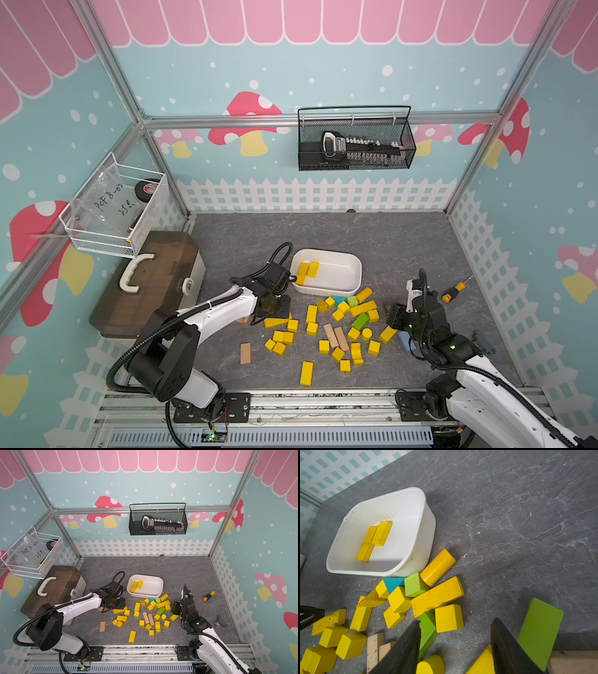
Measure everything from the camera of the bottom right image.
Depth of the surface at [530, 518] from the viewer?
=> It's about 19.4 centimetres away.
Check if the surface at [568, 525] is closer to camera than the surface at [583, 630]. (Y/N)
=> N
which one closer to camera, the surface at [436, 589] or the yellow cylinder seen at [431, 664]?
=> The yellow cylinder seen at [431, 664], by the look of it.
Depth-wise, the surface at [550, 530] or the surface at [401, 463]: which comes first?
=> The surface at [550, 530] is closer.
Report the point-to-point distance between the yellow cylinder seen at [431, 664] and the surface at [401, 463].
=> I get 54.3 centimetres.
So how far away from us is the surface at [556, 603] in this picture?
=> 15.1 centimetres from the camera.
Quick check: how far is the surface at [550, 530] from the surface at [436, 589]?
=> Roughly 19.4 centimetres.
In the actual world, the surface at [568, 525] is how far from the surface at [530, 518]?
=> approx 4.9 centimetres
